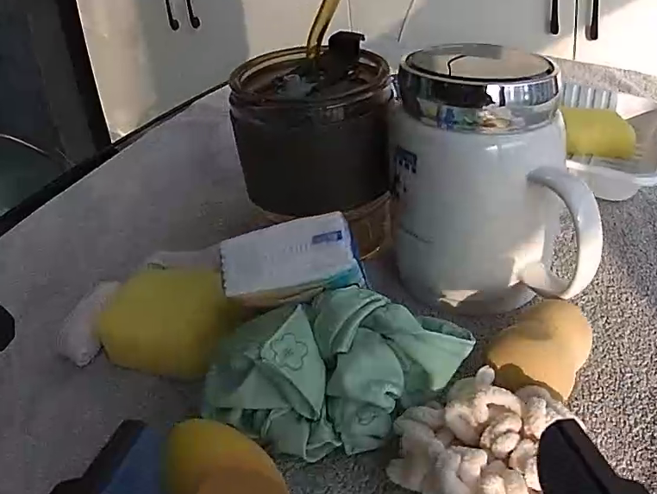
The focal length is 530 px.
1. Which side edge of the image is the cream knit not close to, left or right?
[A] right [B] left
[B] left
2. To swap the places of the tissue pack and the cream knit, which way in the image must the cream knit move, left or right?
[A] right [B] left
[B] left
